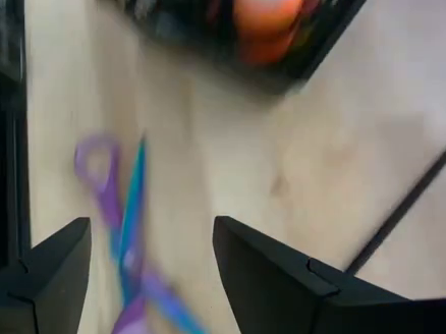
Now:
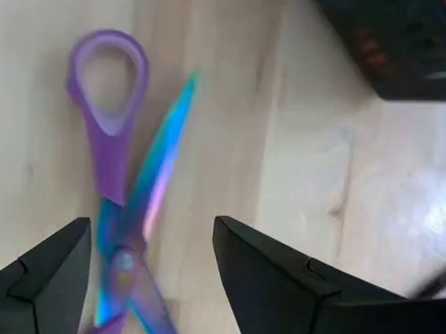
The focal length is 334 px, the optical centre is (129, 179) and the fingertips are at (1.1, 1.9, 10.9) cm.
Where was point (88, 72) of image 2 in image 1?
[88, 161]
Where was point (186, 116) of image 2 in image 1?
[145, 159]
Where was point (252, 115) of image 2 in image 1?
[190, 149]
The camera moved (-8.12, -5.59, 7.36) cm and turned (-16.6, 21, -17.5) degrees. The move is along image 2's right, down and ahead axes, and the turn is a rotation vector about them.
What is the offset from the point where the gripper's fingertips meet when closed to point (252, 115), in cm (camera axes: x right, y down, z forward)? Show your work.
Same point in image 1: (190, 149)
Lens distortion: small
Corrected for the turn = (190, 149) rotated by (16.6, -21, 17.5) degrees = (90, 49)
Shift in x = 90 - 252 = -162 px
Pixels from centre = 90 - 129 = -39 px
Depth = (focal length * move right - pixels from centre * move ahead) / shift = (334 * (-8.12) - (-39) * 7.36) / (-162) = (-2712.08 - (-287.04)) / (-162) = -2425.04 / (-162) = 15.0 cm
Right of the camera = (x - centre x) * depth / focal length = (252 - 129) * 15.0 / 334 = 5.5 cm
Down from the camera = (y - centre y) * depth / focal length = (115 - 179) * 15.0 / 334 = -2.9 cm
From the fingertips = (right, down, depth) - fingertips = (5.5, -2.9, 15.0) - (1.1, 1.9, 10.9) = (4.4, -4.8, 4.1) cm
If I closed now, would that point be between the fingertips? no
